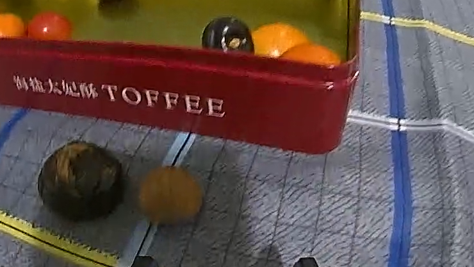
### If this image were projected onto a thin screen and watched from behind the screen, would the smooth black round fruit at <228, 34> appear to the right or left of the red tomato at <47, 25>?
left

### Would moving the gripper leftward in the image take it from the rough dark fruit at <79, 179> toward the small brown fruit at <171, 193>?
no

### After rotating the image 180 degrees, would the small brown fruit at <171, 193> be shown lower than the smooth black round fruit at <228, 34>?
no

### For a person standing where the camera is and facing the same way, which hand, right or left, is farther from the red tomato at <47, 25>?
right

### Suppose a lens blur is added that grows stronger with distance from the camera. Which of the red tomato at <47, 25> or the small brown fruit at <171, 193> would be less blurred?
the small brown fruit

### To help a person at the camera spot the rough dark fruit at <79, 179>, should I tell them it's left or right of the smooth black round fruit at <228, 34>?
left

